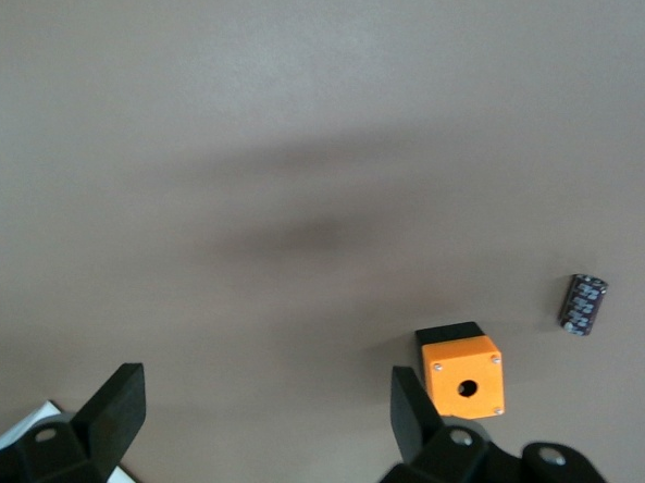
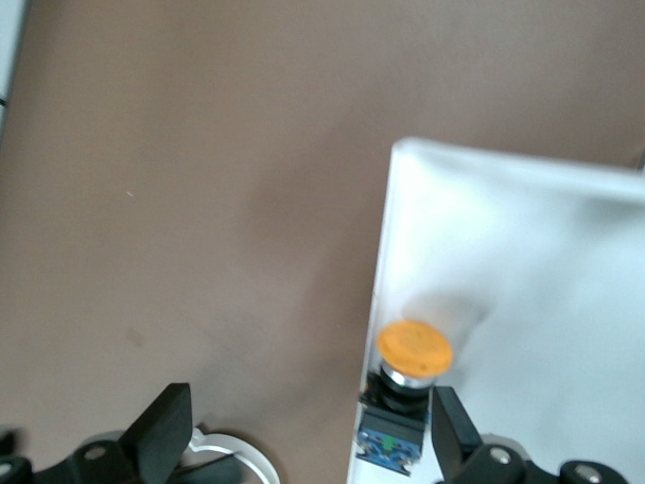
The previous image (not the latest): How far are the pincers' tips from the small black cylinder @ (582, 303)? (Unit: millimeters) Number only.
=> 428
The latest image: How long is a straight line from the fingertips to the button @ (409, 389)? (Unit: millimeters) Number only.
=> 47
